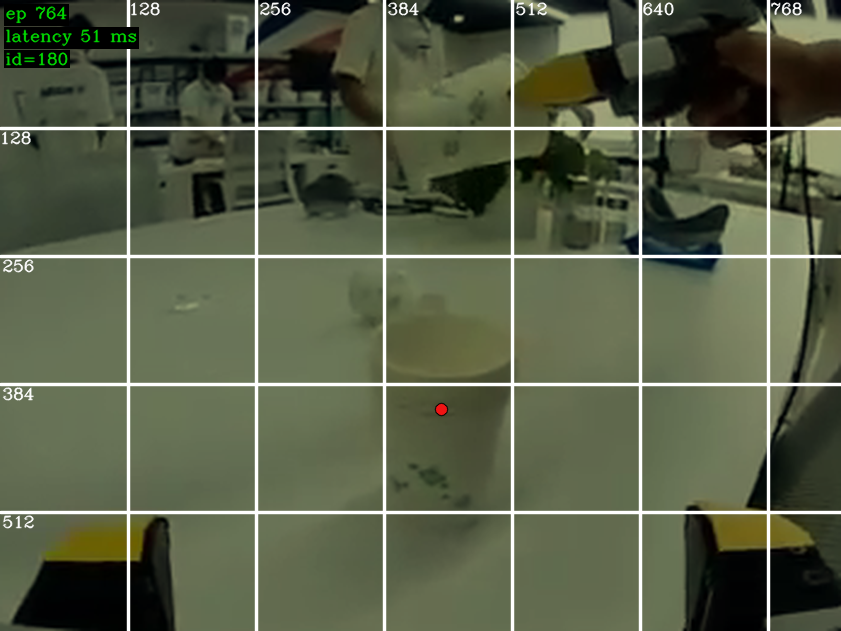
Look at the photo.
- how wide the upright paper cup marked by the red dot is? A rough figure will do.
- 63 mm.
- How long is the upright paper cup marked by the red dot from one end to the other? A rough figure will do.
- 96 mm.
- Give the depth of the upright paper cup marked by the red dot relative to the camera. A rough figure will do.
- 222 mm.
